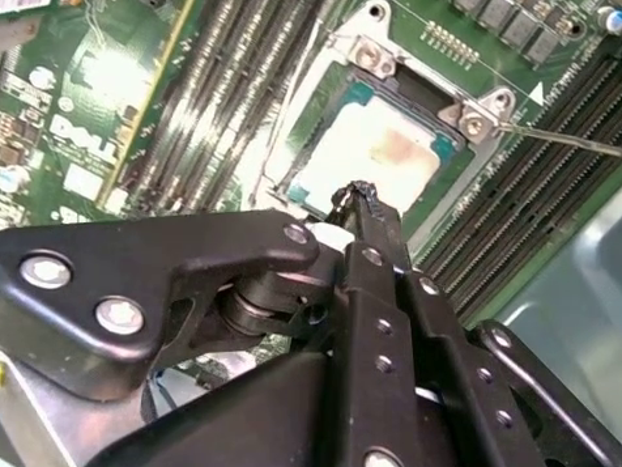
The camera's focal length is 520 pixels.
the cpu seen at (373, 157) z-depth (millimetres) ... 196
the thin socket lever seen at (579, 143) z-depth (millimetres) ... 196
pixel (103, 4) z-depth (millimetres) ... 185
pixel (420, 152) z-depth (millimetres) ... 196
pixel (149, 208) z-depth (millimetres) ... 209
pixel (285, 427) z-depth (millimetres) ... 72
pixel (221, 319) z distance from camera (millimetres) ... 114
